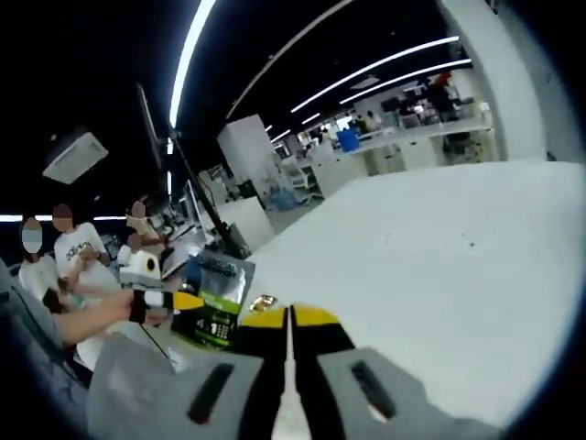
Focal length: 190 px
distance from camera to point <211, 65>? 2.10 m.
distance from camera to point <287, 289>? 0.46 m.
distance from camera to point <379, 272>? 0.36 m.
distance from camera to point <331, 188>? 3.10 m.
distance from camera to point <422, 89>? 2.80 m.
